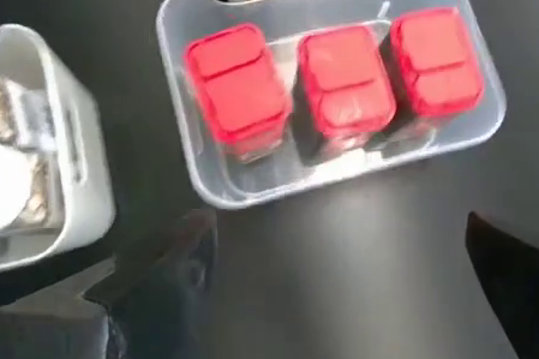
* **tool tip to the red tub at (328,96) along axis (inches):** 5.0
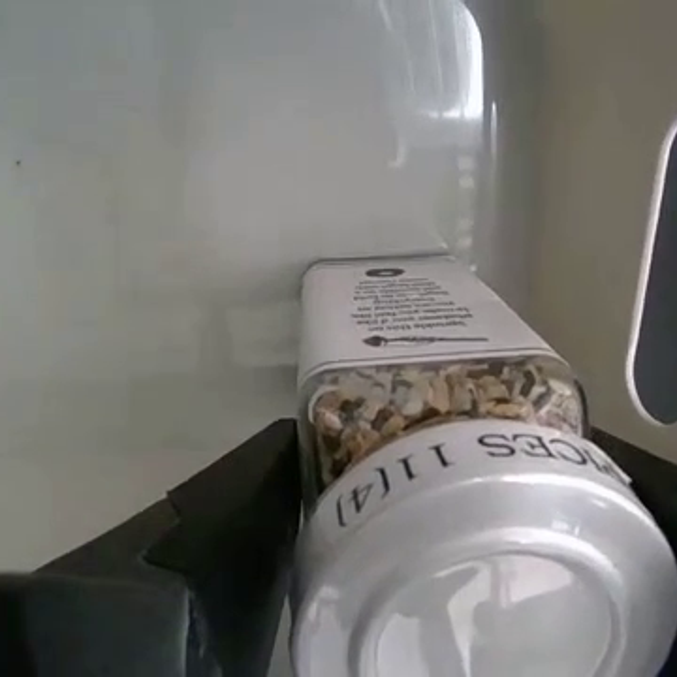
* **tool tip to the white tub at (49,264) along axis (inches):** 1.9
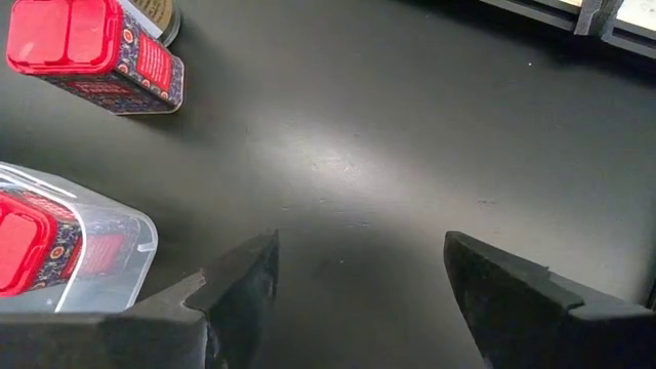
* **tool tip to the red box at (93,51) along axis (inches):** 4.3
